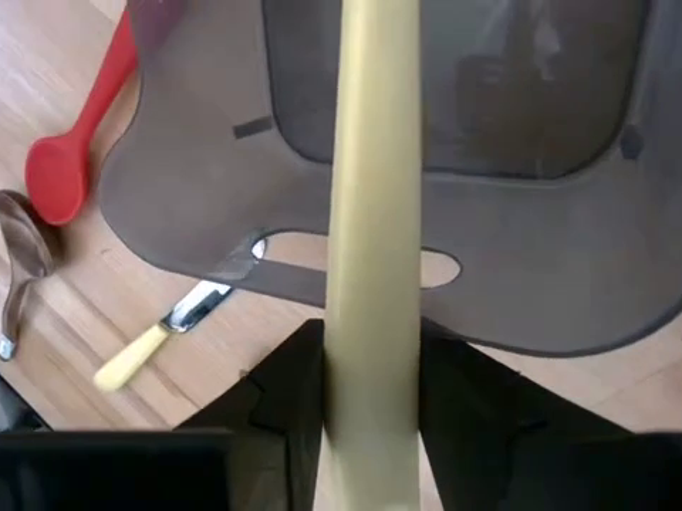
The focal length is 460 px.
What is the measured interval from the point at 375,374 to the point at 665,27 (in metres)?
0.117

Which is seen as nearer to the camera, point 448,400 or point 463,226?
point 448,400

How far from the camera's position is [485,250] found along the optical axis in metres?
0.167

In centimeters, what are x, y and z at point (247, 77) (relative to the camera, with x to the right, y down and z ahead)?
(-3.8, -7.2, 18.4)

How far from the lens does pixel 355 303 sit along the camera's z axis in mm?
85

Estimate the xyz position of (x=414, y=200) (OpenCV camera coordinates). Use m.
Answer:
(0.013, -0.010, 0.085)

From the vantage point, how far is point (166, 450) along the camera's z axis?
3.4cm

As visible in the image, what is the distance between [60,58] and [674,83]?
26.2 cm

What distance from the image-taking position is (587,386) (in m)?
0.170

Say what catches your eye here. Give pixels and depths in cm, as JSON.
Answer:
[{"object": "pale-handled utensil", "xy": [375, 213], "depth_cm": 8.4}]

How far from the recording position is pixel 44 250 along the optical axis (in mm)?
283

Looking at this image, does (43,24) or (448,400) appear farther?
(43,24)

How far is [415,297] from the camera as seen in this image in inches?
3.39

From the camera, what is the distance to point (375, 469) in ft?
0.282

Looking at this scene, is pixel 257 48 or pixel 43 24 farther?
pixel 43 24

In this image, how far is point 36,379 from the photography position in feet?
1.349

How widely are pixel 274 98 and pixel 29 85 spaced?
167mm

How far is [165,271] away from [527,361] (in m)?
0.193
